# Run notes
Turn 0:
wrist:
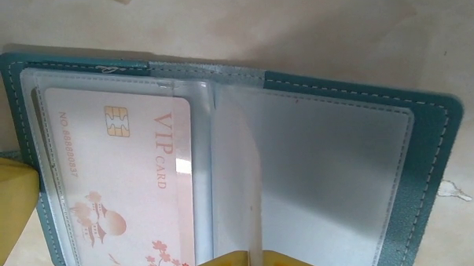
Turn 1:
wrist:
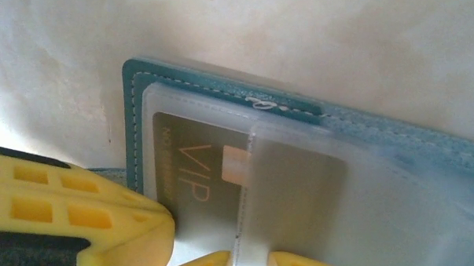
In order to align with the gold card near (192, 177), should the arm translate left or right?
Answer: Confirmed: left.
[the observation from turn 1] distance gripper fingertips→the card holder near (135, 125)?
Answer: 5.6 cm in a straight line.
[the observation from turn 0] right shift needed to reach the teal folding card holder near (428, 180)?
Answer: yes
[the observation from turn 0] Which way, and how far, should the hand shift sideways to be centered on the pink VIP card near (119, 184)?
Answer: 5.4 cm to the left or so.
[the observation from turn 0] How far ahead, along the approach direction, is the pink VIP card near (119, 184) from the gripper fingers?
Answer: 3.8 cm.
